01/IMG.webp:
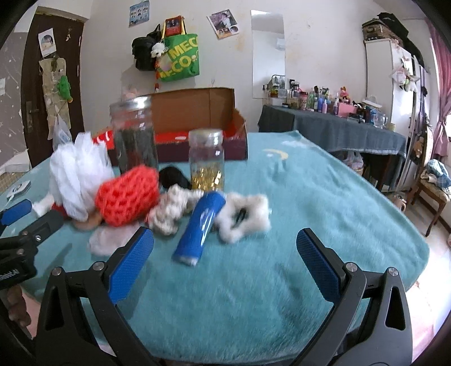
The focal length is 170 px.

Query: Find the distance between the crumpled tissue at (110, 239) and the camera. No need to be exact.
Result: 13 cm
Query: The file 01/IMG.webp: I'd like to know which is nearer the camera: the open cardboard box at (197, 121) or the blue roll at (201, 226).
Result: the blue roll
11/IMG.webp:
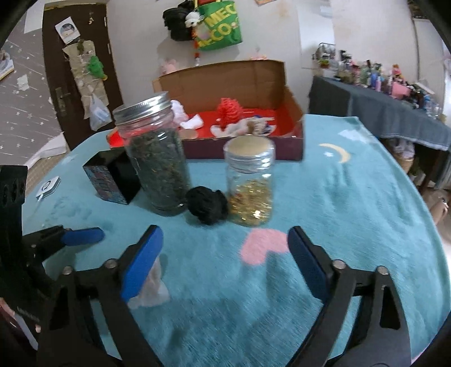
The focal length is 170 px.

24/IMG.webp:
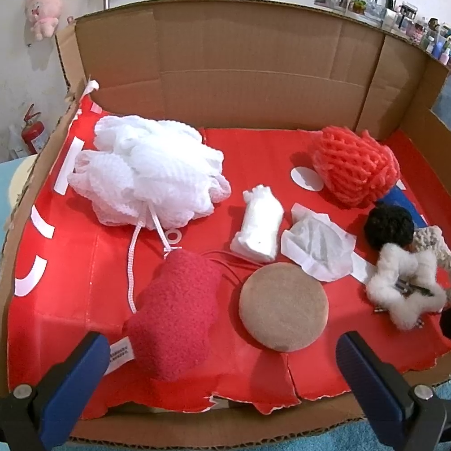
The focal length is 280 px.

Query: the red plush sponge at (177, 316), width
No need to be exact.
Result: 4 cm
